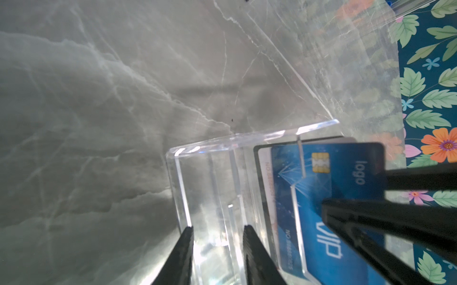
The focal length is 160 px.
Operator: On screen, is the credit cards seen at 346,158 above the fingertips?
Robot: Yes.
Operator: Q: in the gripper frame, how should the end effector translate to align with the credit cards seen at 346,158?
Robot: Right 2.6 in; up 1.8 in.
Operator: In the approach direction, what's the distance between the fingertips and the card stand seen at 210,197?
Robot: 1.2 in.
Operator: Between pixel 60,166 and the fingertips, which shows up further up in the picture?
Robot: Pixel 60,166.
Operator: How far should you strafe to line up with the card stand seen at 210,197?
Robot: Left 0.3 in.
